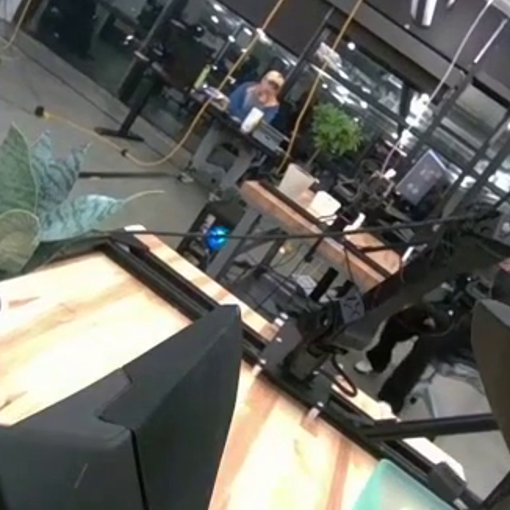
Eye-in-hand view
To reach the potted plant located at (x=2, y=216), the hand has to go left.
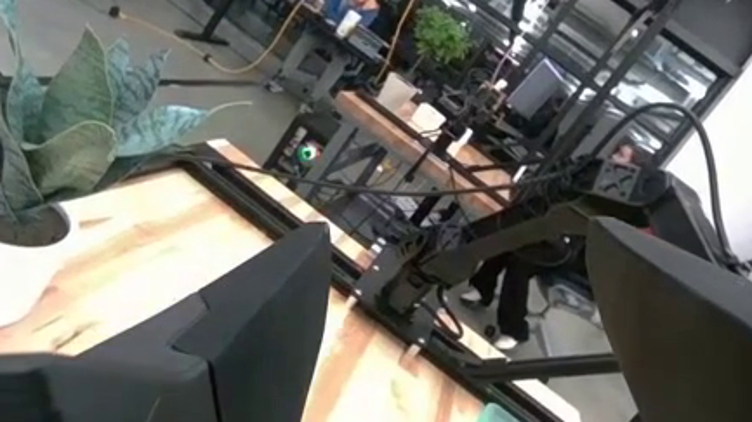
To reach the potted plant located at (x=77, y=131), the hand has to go left.
